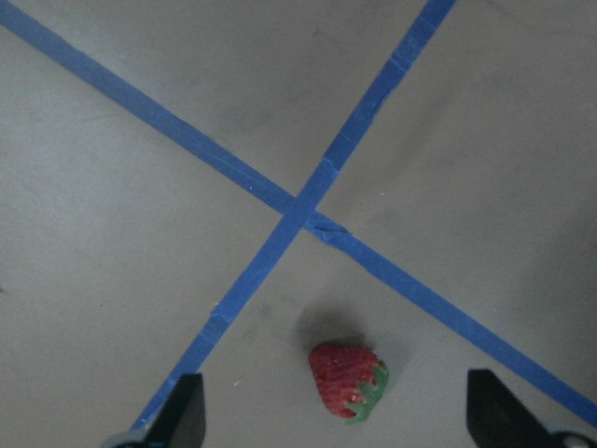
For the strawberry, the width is 37 mm.
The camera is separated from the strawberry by 185 mm.
